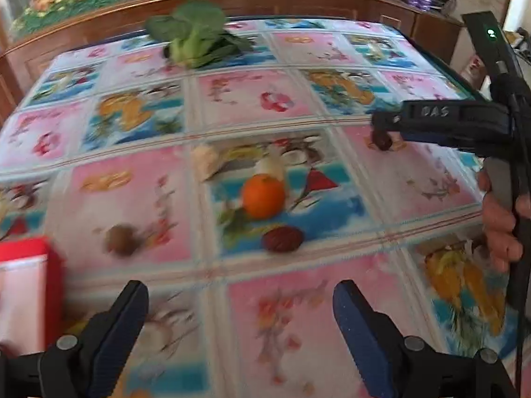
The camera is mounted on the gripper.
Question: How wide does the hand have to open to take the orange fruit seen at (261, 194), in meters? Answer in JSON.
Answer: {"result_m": 0.032}

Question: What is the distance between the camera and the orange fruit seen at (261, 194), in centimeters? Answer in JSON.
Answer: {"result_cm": 20.1}

